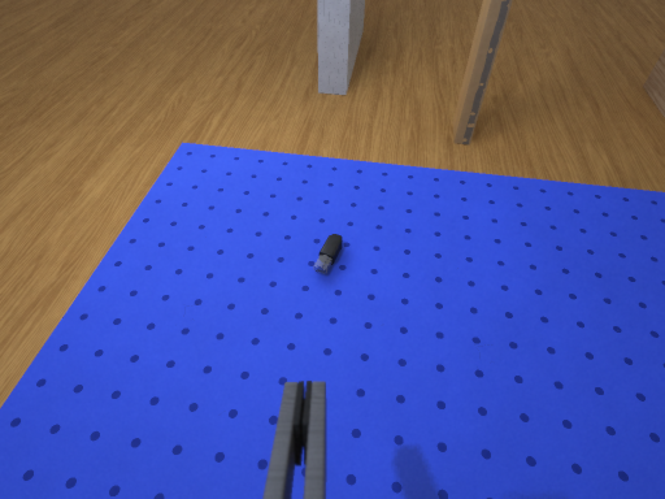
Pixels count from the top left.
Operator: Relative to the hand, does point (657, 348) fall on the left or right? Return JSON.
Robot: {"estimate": "right"}
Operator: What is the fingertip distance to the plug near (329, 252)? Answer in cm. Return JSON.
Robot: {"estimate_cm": 24.8}
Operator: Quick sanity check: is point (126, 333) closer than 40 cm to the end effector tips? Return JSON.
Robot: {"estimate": true}
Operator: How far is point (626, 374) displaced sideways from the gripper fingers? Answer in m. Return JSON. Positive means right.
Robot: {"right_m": 0.236}
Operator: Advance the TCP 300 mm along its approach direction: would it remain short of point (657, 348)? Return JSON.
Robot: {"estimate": false}
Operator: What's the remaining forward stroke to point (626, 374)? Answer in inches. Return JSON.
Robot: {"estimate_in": 6.5}
